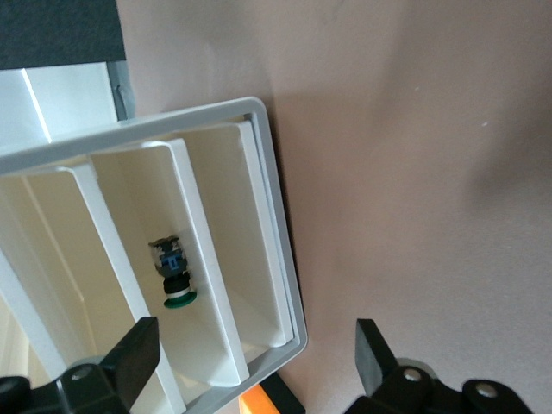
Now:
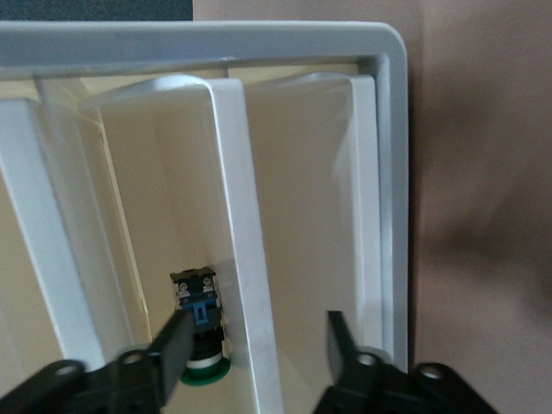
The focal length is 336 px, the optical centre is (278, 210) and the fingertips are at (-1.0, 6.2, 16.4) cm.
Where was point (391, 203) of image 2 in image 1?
[269, 184]
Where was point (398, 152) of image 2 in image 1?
[269, 159]
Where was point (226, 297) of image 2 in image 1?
[188, 252]
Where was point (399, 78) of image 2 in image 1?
[264, 122]
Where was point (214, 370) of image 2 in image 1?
[186, 297]
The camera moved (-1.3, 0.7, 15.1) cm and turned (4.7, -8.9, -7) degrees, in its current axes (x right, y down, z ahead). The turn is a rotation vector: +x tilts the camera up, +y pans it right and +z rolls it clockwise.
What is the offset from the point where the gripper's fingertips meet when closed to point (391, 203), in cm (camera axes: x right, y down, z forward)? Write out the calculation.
Match in image 1: (269, 184)
Lens distortion: small
With the camera's turn undone = (269, 184) rotated by (-4.7, 8.9, 7) degrees = (323, 214)
Parallax in x = 323 - 391 = -68 px
Pixels from centre = 323 - 278 = 45 px
Depth = (focal length * move right - pixels from centre * move ahead) / parallax = (336 * (-1.3) - 45 * 15.1) / (-68) = (-436.8 - 679.5) / (-68) = -1116.3 / (-68) = 16.4 cm
Right of the camera = (x - centre x) * depth / focal length = (391 - 278) * 16.4 / 336 = 5.5 cm
Down from the camera = (y - centre y) * depth / focal length = (203 - 210) * 16.4 / 336 = -0.3 cm
Offset = (right, down, depth) - fingertips = (5.5, -0.3, 16.4) - (-1.0, 6.2, 16.4) = (6.5, -6.5, 0.0) cm
If I closed now, would that point be between the fingertips? no
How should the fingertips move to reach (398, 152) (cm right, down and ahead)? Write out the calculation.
Match in image 1: (269, 159)
Lens distortion: small
With the camera's turn undone = (269, 159) rotated by (-4.7, 8.9, 7) degrees = (326, 189)
Parallax in x = 326 - 398 = -72 px
Pixels from centre = 326 - 278 = 48 px
Depth = (focal length * move right - pixels from centre * move ahead) / parallax = (336 * (-1.3) - 48 * 15.1) / (-72) = (-436.8 - 724.8) / (-72) = -1161.6 / (-72) = 16.1 cm
Right of the camera = (x - centre x) * depth / focal length = (398 - 278) * 16.1 / 336 = 5.8 cm
Down from the camera = (y - centre y) * depth / focal length = (152 - 210) * 16.1 / 336 = -2.8 cm
Offset = (right, down, depth) - fingertips = (5.8, -2.8, 16.1) - (-1.0, 6.2, 16.4) = (6.8, -9.0, -0.3) cm
If I closed now, would that point be between the fingertips? no
